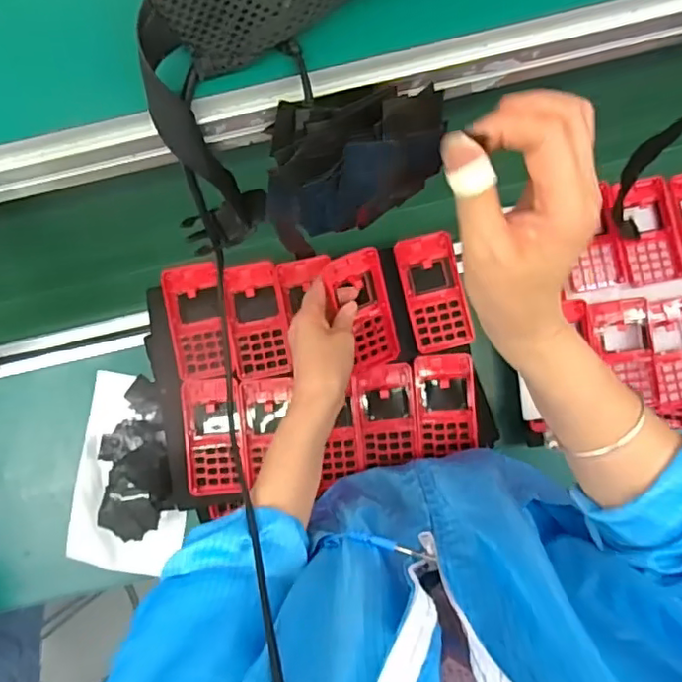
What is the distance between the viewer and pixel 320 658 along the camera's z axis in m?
0.33

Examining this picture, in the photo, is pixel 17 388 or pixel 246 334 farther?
pixel 17 388

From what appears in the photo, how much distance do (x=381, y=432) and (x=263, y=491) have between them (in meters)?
0.21

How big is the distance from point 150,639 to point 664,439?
1.138 feet

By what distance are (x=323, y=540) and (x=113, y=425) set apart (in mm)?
405

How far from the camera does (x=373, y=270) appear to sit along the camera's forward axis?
60.1cm

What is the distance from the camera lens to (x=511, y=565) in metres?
0.36

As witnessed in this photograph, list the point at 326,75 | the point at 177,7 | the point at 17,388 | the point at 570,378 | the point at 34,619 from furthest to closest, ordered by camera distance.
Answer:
the point at 34,619 → the point at 17,388 → the point at 570,378 → the point at 326,75 → the point at 177,7

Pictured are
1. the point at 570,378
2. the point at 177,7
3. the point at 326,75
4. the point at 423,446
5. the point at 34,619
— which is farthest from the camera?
the point at 34,619

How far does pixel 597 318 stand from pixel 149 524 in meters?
0.58

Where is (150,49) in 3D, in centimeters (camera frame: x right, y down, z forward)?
(-8.6, -13.1, 27.2)

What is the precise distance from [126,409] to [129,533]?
168 mm

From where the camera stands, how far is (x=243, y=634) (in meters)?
0.37

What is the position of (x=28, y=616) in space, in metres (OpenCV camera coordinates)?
(-0.578, 0.509, 1.087)

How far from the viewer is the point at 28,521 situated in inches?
31.90

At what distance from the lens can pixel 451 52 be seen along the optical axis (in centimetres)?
31.4

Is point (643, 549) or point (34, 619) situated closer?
point (643, 549)

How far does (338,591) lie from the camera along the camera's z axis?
0.39 metres

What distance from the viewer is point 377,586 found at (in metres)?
0.38

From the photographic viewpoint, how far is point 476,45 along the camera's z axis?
12.35 inches

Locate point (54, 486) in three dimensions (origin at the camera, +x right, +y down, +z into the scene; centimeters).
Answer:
(-39.4, 20.0, 81.3)

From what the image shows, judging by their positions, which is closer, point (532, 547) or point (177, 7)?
point (177, 7)

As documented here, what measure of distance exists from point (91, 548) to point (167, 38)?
681 millimetres
